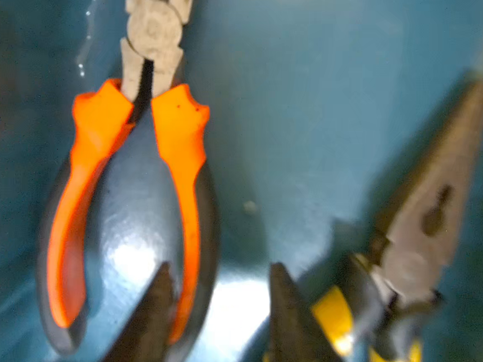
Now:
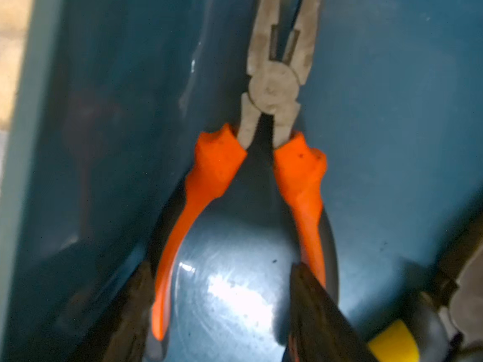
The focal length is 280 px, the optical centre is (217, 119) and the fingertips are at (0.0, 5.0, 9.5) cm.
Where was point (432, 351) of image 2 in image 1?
[367, 316]
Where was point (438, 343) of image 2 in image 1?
[373, 306]
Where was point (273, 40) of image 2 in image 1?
out of view
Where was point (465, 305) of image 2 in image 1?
[399, 262]
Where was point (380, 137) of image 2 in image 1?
[303, 91]
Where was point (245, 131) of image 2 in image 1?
[129, 81]
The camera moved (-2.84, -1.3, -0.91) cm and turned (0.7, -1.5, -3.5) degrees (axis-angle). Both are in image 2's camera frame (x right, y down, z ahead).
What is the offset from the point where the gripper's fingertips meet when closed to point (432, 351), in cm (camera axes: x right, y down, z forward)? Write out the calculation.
Match in image 1: (367, 316)
Lens distortion: small
Without the rotation = (367, 316) rotated by (-0.7, 1.5, 3.5) degrees = (365, 333)
Parallax in x = 365 − 432 = -67 px
Pixels from centre = 365 − 217 = 148 px
Depth = (focal length × move right − pixels from centre × move ahead) / parallax = (280 × (-2.84) − 148 × (-0.91)) / (-67) = (-795.2 − (-134.68)) / (-67) = -660.52 / (-67) = 9.9 cm
Right of the camera ≈ 7.6 cm
Down from the camera ≈ 7.7 cm
Offset = (right, down, depth) − fingertips = (7.6, 7.7, 9.9) − (0.0, 5.0, 9.5) = (7.6, 2.7, 0.4) cm
Between the fingers? no
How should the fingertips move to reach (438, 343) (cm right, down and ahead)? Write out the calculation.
Match in image 1: (373, 306)
Lens distortion: small
Without the rotation = (373, 306) rotated by (-0.7, 1.5, 3.5) degrees = (372, 323)
Parallax in x = 372 − 438 = -66 px
Pixels from centre = 372 − 217 = 155 px
Depth = (focal length × move right − pixels from centre × move ahead) / parallax = (280 × (-2.84) − 155 × (-0.91)) / (-66) = (-795.2 − (-141.05)) / (-66) = -654.15 / (-66) = 9.9 cm
Right of the camera ≈ 7.8 cm
Down from the camera ≈ 7.5 cm
Offset = (right, down, depth) − fingertips = (7.8, 7.5, 9.9) − (0.0, 5.0, 9.5) = (7.8, 2.5, 0.4) cm
Between the fingers? no
